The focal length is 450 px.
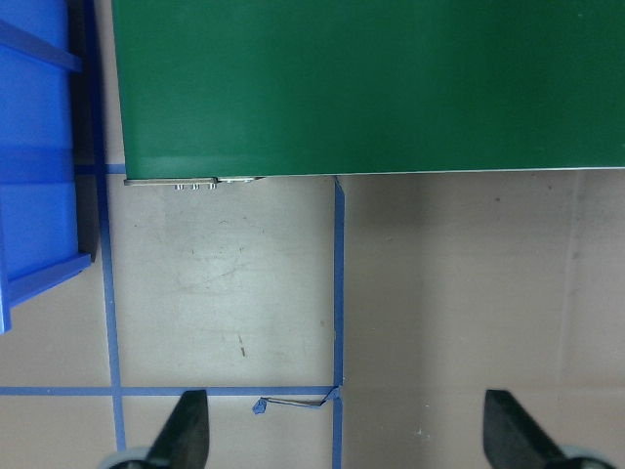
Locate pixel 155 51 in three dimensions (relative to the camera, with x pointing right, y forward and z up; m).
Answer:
(-0.133, 0.374, 0.151)

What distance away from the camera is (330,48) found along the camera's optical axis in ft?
1.230

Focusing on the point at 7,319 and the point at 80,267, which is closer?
the point at 7,319

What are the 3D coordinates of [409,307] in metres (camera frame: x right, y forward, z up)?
(0.099, 0.483, -0.079)

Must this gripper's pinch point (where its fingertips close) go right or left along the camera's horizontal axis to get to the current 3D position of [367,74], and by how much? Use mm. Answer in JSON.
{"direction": "right", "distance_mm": 31}

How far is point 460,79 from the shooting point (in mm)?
380

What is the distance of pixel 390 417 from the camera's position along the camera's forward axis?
0.503 metres

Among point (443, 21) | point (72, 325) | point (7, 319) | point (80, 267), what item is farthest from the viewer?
point (72, 325)

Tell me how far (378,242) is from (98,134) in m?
0.307

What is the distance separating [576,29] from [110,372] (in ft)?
1.843

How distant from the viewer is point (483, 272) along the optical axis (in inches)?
18.75

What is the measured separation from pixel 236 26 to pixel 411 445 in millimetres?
464

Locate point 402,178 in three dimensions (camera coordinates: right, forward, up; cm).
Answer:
(8.8, 46.2, 5.7)

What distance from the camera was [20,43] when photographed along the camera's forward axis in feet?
1.145

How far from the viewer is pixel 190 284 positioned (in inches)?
18.97

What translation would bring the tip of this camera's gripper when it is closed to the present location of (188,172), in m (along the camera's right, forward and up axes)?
(-0.122, 0.230, 0.111)

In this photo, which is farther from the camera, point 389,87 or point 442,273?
point 442,273

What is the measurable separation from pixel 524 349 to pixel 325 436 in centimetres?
23.9

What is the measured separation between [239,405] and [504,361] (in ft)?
0.968

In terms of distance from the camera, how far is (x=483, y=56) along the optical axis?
37.7 centimetres

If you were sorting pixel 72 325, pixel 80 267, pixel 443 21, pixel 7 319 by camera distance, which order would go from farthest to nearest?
pixel 72 325 > pixel 80 267 > pixel 443 21 > pixel 7 319

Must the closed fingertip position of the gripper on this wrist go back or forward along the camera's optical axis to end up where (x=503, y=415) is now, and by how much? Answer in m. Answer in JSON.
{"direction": "back", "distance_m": 0.030}

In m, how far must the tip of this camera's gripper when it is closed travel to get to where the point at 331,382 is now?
0.353

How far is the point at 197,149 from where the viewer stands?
38.7 centimetres

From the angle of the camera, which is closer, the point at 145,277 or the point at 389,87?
the point at 389,87

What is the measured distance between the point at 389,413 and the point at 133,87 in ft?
1.371

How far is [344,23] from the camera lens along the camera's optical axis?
37.2 cm
